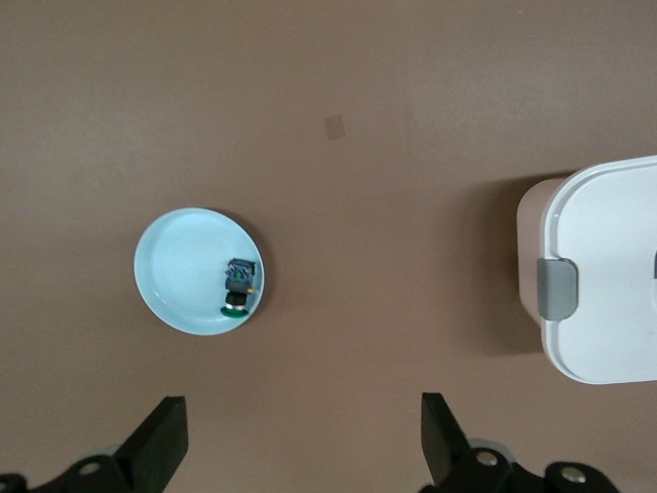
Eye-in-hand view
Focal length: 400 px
What depth does the camera see the light blue plate at pixel 185,277 at, in cm? Just the number.
Answer: 57.7
If you measured straight from the light blue plate at pixel 185,277 to the surface at 336,171 with a ruler, what would you get, in cm? Just the number.
Answer: 26.7
distance camera the surface at 51,448
(Unit: cm) Just the number.
Answer: 65.8
Which of the surface at 336,171 or the surface at 556,235 is the shorter distance from the camera?
Answer: surface at 556,235
Given 33cm, is the surface at 272,231 nearer the camera than that? True or false?
Answer: False.
From the camera's point of view, is the surface at 49,83 more than 110cm away? True or false?
Answer: False.
